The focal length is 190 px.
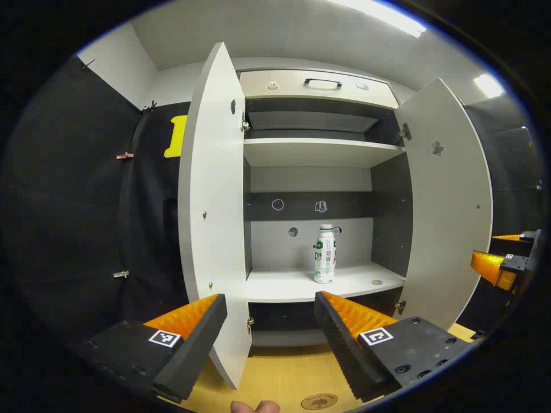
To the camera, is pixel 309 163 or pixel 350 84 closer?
pixel 350 84

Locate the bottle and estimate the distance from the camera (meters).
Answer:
(325, 254), 0.524 meters

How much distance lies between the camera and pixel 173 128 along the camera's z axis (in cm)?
88.6

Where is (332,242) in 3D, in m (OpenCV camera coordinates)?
(0.174, 0.125, 0.529)

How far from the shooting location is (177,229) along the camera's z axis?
0.838 meters

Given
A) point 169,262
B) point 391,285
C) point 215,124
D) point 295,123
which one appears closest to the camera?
point 215,124

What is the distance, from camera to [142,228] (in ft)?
2.549

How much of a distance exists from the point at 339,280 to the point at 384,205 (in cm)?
36.6

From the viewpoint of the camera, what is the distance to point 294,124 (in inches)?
26.51

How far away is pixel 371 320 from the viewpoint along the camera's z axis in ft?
0.270

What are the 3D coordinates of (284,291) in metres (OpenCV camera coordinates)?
(0.029, 0.275, 0.475)

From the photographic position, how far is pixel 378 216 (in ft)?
2.196

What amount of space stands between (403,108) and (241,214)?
0.616 meters

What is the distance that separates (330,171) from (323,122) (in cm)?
23.2

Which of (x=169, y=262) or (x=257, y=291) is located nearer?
(x=257, y=291)

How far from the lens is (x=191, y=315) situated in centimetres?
9.7

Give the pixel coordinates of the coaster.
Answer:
(319, 401)

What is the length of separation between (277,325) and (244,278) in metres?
0.304

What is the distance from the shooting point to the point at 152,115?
0.852 meters

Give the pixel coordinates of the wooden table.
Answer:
(275, 376)
